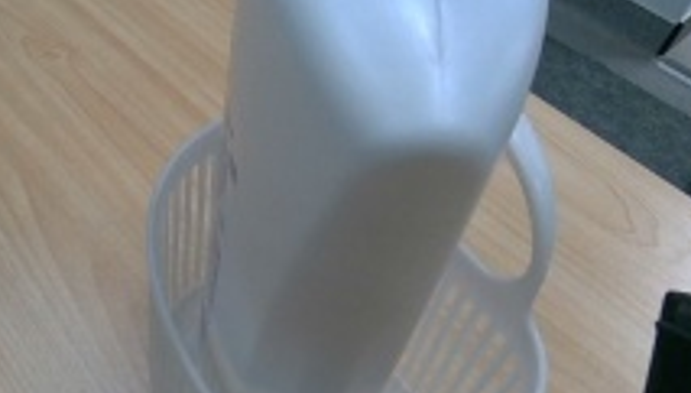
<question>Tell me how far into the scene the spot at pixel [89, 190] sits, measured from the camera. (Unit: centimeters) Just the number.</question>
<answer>32.8</answer>
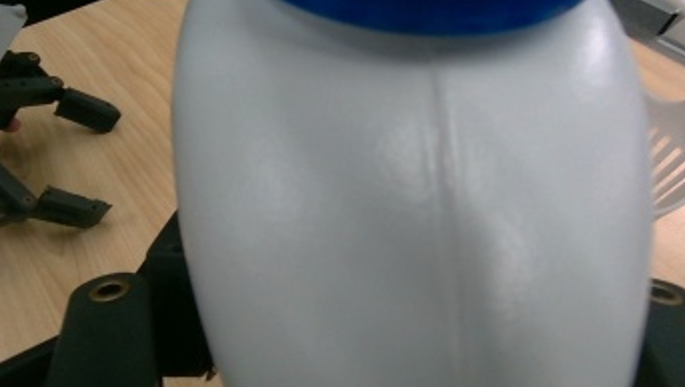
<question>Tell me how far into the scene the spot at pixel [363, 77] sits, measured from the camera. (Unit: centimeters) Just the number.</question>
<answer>6.4</answer>
